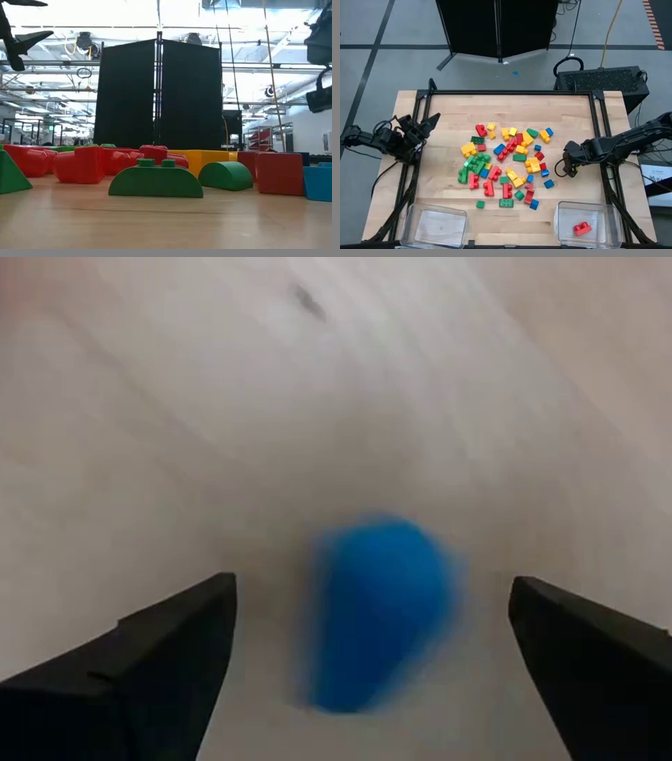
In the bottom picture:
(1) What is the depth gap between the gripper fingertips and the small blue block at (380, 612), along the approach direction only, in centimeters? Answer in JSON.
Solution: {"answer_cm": 2.0}
